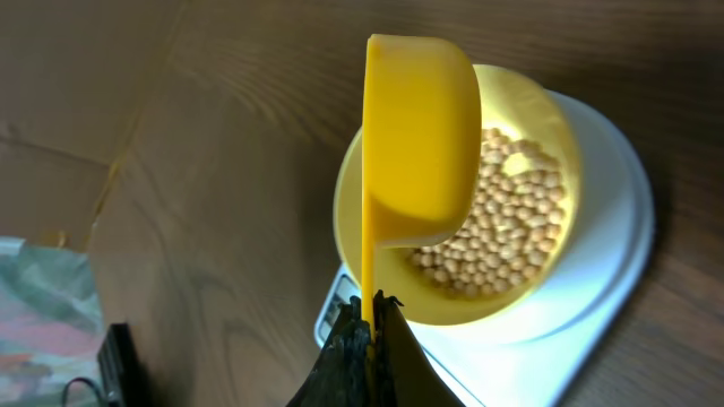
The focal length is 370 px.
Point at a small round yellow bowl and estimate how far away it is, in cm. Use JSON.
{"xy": [518, 109], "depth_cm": 15.9}
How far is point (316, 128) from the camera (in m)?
0.368
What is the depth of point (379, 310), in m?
0.086
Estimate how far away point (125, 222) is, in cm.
67.9
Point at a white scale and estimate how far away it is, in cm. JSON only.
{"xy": [511, 366], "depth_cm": 18.2}
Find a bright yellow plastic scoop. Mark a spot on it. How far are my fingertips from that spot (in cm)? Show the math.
Where the fingertips would meet: pixel (357, 336), depth ≈ 9.5 cm
Bright yellow plastic scoop: pixel (421, 118), depth ≈ 9.4 cm
Ahead = object depth − fingertip depth = 9.4 − 9.5 = -0.1 cm
Right of the fingertips ≈ 1.6 cm
Down from the fingertips ≈ -5.6 cm
Distance = √(ahead² + right² + down²) = √((-0.1)² + 1.6² + (-5.6)²) = 5.8 cm
